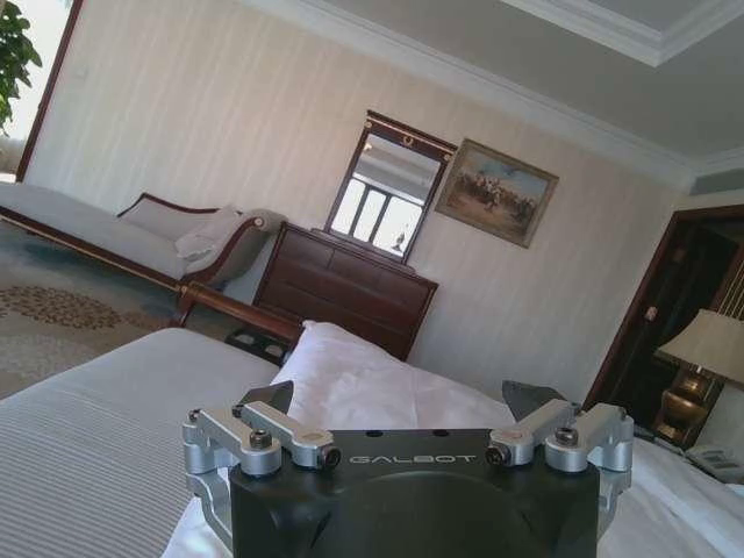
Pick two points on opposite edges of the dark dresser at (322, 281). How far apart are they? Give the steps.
Real span: about 113.1 cm
Edges: (269, 261), (422, 320)
Apparent span = sqrt((422 - 269)^2 + (320 - 261)^2) = 164 px
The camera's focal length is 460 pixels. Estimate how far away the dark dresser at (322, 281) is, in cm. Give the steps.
Depth = focal length * real span / apparent span = 460 * 113.1 / 164 = 317.2 cm
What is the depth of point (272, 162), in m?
3.559
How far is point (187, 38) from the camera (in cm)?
346.9
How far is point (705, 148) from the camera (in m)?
3.250
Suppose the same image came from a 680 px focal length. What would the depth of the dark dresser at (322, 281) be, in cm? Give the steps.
Depth = focal length * real span / apparent span = 680 * 113.1 / 164 = 469.0 cm
